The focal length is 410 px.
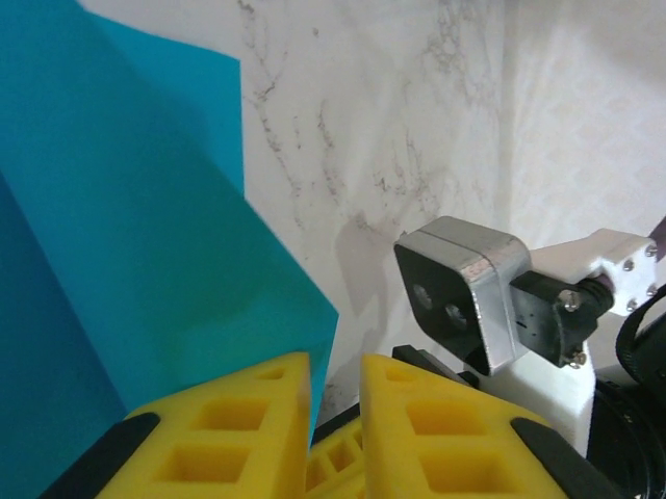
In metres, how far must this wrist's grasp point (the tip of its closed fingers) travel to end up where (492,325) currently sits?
0.053

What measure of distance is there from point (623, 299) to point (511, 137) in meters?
0.596

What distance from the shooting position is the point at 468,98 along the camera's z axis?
1.308 feet

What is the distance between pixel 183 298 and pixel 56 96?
0.040m

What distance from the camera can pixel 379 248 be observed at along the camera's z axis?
8.46 inches

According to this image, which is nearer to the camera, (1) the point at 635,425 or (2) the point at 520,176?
(1) the point at 635,425

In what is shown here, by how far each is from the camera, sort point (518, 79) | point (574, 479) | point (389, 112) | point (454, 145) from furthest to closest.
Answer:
point (518, 79), point (454, 145), point (389, 112), point (574, 479)

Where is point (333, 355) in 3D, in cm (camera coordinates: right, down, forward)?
(0.1, 4.6, 17.6)

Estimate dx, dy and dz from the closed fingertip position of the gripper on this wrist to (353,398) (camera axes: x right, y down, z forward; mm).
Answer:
(9, 43, 99)

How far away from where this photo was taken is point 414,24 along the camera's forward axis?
0.818 feet

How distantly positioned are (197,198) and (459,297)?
0.081 meters

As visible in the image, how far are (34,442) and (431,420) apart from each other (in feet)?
0.236

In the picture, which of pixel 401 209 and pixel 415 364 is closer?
pixel 415 364

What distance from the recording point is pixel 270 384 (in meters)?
0.074

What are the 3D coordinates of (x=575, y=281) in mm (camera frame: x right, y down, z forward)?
(69, 9, 114)

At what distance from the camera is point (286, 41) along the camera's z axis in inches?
5.38

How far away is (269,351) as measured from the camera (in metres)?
0.089

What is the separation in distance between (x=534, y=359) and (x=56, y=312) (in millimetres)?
131

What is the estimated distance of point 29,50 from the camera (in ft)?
0.210

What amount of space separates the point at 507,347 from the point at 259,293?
0.267 feet

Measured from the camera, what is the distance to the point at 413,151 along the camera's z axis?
10.08 inches

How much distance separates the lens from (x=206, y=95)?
10.1cm

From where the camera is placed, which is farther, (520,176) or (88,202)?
(520,176)

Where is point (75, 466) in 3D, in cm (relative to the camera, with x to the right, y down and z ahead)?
(-3.3, 2.8, 5.1)

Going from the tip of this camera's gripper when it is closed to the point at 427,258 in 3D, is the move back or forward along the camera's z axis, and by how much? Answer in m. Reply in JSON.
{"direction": "forward", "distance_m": 0.032}

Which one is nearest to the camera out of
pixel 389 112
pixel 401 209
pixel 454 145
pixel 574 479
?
pixel 574 479

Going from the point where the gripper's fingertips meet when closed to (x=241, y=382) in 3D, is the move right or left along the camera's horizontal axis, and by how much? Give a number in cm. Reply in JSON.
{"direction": "left", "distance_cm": 1.7}
